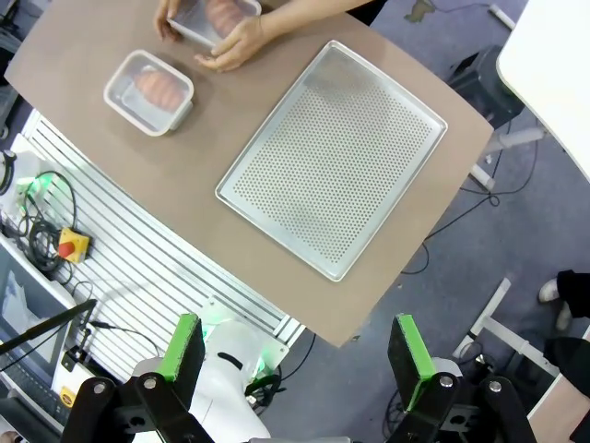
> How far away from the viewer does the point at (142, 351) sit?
It's roughly 828 millimeters from the lens.
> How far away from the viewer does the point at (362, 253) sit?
It's roughly 661 millimeters from the lens.
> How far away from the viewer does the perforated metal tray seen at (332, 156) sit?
It's roughly 647 millimeters from the lens.
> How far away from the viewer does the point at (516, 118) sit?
It's roughly 1501 millimeters from the lens.
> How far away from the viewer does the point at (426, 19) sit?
It's roughly 1467 millimeters from the lens.
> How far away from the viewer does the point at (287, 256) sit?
It's roughly 664 millimeters from the lens.
